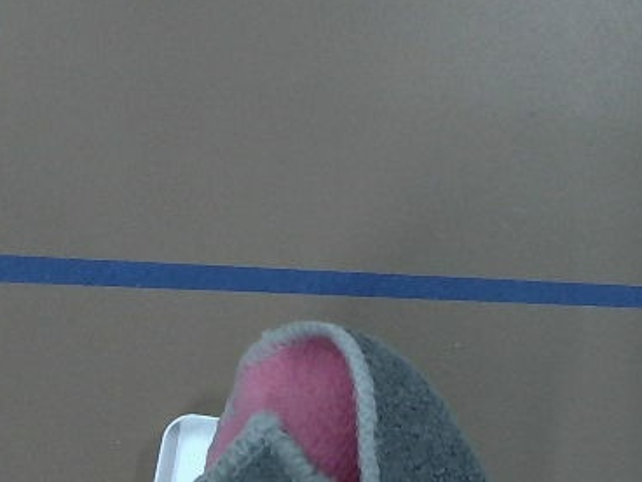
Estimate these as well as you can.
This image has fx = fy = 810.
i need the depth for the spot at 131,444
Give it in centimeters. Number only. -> 31
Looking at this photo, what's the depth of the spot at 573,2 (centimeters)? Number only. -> 38
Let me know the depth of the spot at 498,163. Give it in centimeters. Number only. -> 36
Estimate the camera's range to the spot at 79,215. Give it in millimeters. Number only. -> 318
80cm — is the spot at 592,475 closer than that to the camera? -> yes
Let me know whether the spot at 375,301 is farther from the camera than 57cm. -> no
